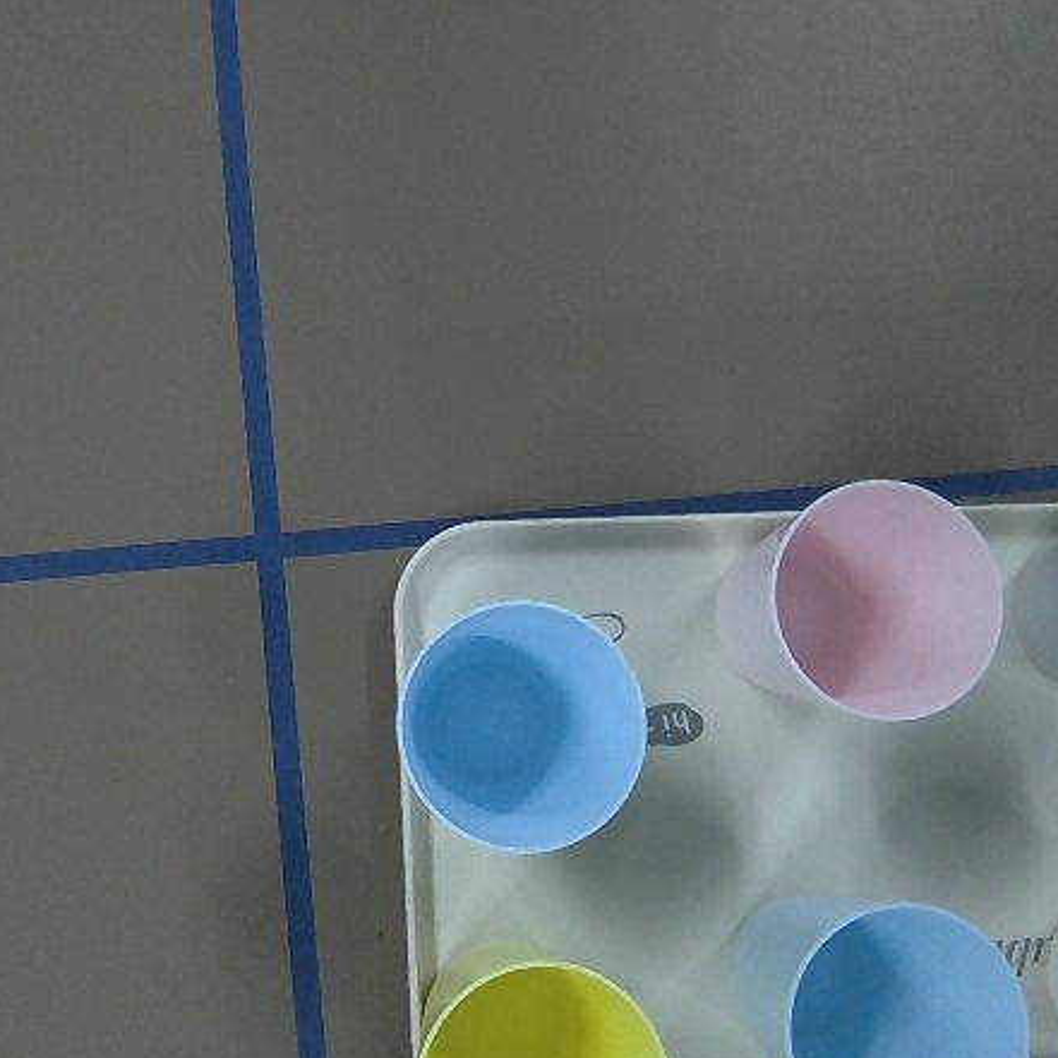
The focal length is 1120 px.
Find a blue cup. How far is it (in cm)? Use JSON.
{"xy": [521, 713], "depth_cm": 41.5}
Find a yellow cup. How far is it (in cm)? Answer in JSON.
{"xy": [543, 1056], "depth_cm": 39.9}
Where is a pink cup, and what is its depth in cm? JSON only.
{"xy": [869, 608], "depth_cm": 40.9}
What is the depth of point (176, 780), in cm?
40.9
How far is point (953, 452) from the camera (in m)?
0.446
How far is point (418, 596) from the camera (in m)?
0.420
